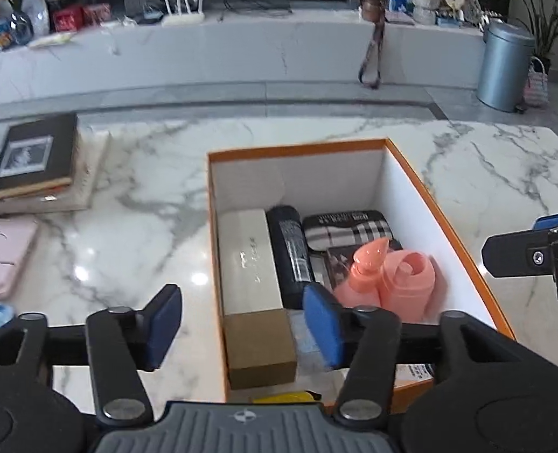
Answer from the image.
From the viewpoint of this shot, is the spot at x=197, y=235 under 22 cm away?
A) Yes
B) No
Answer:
B
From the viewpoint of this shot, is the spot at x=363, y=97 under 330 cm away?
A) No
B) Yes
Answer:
B
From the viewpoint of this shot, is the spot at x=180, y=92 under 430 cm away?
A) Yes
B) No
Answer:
A
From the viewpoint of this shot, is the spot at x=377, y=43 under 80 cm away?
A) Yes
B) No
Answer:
B
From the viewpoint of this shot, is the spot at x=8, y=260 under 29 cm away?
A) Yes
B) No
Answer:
B
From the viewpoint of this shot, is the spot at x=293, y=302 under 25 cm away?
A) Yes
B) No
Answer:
B
